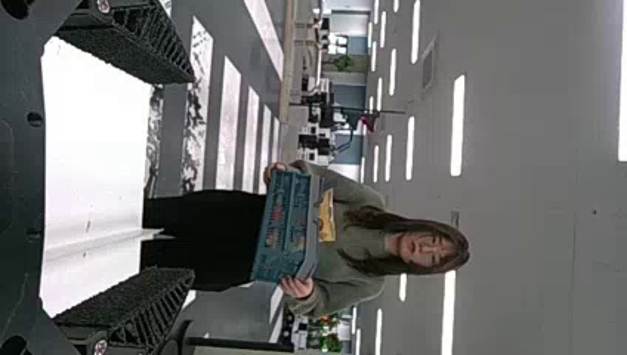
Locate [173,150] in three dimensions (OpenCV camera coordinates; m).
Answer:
(-0.978, -0.181, 2.235)

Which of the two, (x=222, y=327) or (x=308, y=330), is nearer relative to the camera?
(x=222, y=327)

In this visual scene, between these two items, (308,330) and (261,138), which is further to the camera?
(308,330)

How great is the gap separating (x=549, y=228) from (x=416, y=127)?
4072 millimetres

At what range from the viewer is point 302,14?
714.8 cm

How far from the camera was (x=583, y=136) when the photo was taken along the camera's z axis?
204.2cm

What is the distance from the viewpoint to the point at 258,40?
437.2 cm

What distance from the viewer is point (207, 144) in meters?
2.829

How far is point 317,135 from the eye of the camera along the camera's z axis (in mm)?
9478

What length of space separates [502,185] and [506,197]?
138 millimetres

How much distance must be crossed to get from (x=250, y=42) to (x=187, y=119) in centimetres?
201.5

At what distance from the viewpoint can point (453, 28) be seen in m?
4.527

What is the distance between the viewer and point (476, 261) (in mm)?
3393

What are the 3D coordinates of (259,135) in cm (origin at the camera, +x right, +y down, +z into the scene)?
(-80.3, -60.3, 476.0)

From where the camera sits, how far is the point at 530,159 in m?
2.591

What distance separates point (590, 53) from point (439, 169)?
2.768 metres

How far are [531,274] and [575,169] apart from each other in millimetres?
901

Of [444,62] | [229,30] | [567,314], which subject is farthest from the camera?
[444,62]

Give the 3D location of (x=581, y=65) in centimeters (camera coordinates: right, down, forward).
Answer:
(176.2, -72.5, 208.7)

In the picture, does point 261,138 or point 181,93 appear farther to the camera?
point 261,138

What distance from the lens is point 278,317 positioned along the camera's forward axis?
25.994 feet

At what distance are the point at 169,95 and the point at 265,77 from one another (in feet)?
9.961

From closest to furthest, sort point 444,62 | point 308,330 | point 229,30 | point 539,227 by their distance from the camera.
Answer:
1. point 539,227
2. point 229,30
3. point 444,62
4. point 308,330
